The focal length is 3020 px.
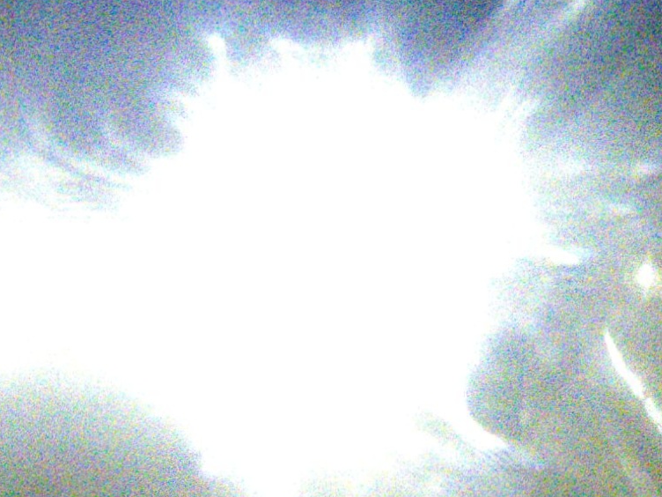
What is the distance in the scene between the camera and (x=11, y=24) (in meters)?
33.9

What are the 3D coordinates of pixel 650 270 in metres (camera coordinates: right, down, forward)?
(4.59, 0.32, 43.18)

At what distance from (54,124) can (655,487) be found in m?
17.3

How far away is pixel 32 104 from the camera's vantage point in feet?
112

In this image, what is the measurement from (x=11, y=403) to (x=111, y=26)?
4345 mm

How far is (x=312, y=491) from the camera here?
56.0 feet

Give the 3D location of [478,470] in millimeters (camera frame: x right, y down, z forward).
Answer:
(910, 1360, 18637)

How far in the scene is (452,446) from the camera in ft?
66.0

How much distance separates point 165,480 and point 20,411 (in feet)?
55.4

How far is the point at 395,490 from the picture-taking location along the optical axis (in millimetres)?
17131

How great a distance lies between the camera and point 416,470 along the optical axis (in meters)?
18.5

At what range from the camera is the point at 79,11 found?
34.0 metres

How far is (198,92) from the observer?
6165cm

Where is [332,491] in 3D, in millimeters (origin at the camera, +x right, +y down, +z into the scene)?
(10, 1367, 17149)

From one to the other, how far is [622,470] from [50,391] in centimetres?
1621

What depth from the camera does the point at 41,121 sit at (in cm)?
3381
